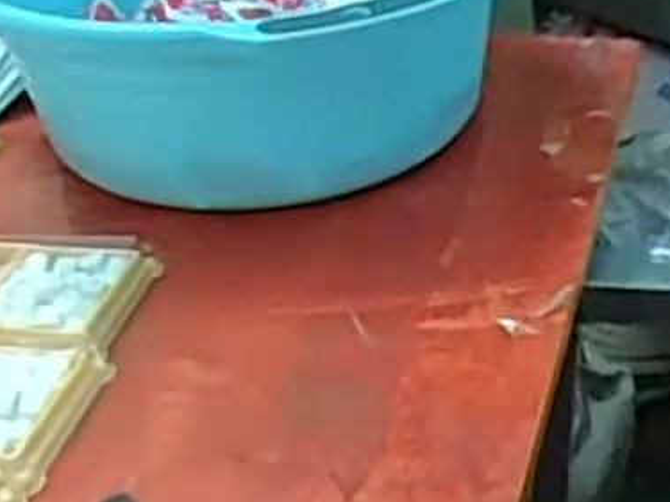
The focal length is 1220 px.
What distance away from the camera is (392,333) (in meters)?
0.52

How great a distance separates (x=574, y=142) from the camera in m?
0.65

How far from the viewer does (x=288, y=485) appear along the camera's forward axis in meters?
0.44

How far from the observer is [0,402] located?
482 mm

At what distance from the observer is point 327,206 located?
61.3 cm

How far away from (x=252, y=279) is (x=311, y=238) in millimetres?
45

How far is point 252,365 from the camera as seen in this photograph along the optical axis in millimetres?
506

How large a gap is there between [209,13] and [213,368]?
306 mm

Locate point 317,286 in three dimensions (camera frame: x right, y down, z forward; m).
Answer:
(-0.008, 0.017, 0.553)

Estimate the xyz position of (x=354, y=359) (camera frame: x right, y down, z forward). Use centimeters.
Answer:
(0.8, 4.5, 50.3)

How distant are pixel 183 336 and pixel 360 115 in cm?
13.5

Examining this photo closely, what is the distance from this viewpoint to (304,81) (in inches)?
21.53

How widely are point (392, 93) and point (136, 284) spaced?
0.15 metres

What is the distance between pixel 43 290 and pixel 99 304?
0.03 m

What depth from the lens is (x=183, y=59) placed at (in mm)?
538

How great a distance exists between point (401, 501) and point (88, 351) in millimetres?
153

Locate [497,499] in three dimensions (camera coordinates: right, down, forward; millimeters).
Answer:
(58, 89, 428)

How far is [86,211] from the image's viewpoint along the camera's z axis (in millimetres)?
638
